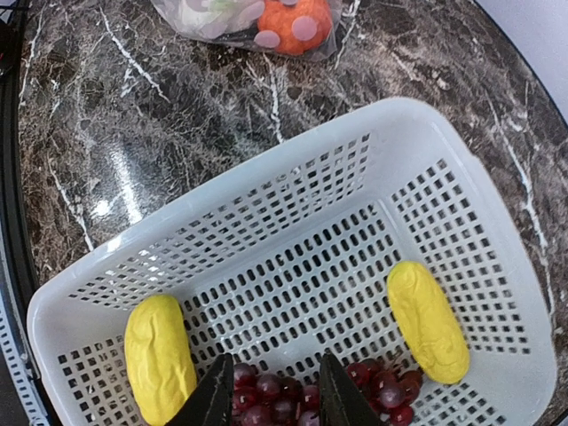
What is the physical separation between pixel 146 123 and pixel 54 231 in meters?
0.170

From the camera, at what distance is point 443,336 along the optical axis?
0.200 m

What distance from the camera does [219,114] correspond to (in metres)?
0.302

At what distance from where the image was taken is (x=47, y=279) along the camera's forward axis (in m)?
0.285

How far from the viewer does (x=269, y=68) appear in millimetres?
308

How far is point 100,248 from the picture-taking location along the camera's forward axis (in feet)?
0.574

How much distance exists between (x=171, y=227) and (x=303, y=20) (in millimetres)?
234

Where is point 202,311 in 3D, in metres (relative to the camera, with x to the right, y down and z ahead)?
(-0.066, 0.088, 0.260)

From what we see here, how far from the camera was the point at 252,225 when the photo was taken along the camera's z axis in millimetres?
229

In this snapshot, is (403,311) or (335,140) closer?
(335,140)

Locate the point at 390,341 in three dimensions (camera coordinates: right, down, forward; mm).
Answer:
(103, 114, 242)

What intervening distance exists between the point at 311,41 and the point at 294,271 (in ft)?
0.746

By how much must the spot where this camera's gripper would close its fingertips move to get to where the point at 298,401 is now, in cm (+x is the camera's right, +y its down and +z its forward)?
(1.7, 9.3, 10.9)

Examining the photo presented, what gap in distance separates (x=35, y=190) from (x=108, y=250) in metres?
0.248

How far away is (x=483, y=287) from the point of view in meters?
0.182

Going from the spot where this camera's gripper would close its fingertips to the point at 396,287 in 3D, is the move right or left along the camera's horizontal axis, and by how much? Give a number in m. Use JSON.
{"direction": "right", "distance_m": 0.093}

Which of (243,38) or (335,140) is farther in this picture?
(243,38)

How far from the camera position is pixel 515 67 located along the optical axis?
28.8 cm

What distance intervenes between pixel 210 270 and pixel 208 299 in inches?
1.31

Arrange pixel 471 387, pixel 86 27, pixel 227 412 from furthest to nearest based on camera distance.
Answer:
pixel 86 27, pixel 471 387, pixel 227 412

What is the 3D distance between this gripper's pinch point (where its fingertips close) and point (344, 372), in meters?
0.025

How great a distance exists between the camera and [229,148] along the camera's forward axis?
0.294m

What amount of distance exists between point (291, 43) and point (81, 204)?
289mm

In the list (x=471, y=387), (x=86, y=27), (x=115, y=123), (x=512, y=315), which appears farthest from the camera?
(x=86, y=27)

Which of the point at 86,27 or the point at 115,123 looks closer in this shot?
the point at 115,123

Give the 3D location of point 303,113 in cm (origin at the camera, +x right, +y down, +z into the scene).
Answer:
(2.8, -10.1, 29.5)

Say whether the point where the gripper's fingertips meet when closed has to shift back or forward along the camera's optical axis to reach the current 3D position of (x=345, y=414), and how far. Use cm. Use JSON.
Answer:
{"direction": "back", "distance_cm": 3.4}
